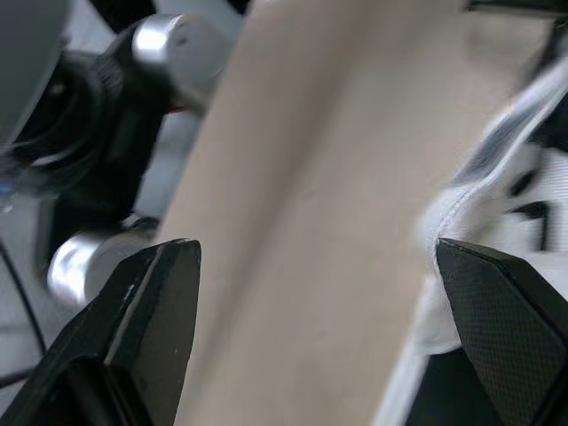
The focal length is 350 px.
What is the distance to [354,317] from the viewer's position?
0.169m

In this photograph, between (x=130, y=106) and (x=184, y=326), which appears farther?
(x=130, y=106)

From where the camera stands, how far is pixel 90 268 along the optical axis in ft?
0.993

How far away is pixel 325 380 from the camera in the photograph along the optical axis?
0.532ft

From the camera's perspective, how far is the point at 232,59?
209mm

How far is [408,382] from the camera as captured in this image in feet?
0.518

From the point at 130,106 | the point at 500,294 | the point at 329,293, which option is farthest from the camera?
the point at 130,106

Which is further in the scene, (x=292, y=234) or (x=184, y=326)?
(x=292, y=234)

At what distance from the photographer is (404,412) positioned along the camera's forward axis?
0.155m

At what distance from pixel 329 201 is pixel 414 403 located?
0.336 feet

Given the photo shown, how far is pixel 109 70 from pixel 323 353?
29.2 cm

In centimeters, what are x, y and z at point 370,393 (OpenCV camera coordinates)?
(3.9, 8.2, 15.9)

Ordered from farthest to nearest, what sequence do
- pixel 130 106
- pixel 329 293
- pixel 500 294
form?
pixel 130 106, pixel 329 293, pixel 500 294

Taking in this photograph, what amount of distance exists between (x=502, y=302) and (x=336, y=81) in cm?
16.1

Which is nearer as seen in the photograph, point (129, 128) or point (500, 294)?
point (500, 294)

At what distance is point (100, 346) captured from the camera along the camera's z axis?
5.6 cm

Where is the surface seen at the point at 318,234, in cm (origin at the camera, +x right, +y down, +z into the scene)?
(1.7, 1.0, 18.0)

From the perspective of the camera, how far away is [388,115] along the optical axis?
0.194 meters

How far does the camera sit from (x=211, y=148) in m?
0.196

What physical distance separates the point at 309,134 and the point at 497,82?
110 millimetres

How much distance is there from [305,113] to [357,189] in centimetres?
5.3

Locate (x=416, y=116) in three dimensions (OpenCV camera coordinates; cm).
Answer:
(7.3, -5.5, 19.2)

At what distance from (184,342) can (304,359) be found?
98mm
